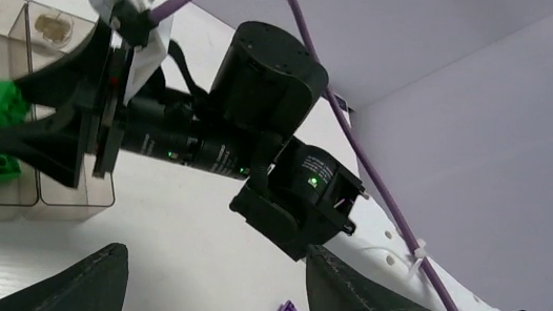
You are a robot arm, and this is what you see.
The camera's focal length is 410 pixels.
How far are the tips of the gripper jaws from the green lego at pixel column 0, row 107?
roughly 27.2cm
